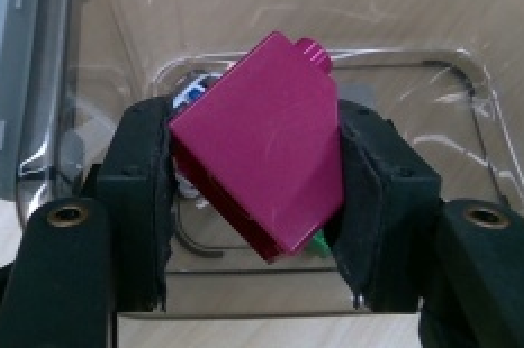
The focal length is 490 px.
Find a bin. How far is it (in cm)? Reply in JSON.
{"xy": [88, 37], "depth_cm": 17.2}
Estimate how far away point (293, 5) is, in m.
0.302
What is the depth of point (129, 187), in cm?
7.5
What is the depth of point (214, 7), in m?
0.301
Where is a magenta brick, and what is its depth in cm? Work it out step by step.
Location: (264, 140)
Opposite edges: (221, 79), (341, 203)
Apparent size = sqrt((341 - 221)^2 + (203 - 79)^2) = 173 px
Physical size ≈ 3.3 cm
Distance from the camera = focal length * physical size / apparent size = 490 * 3.3 / 173 = 9.3 cm
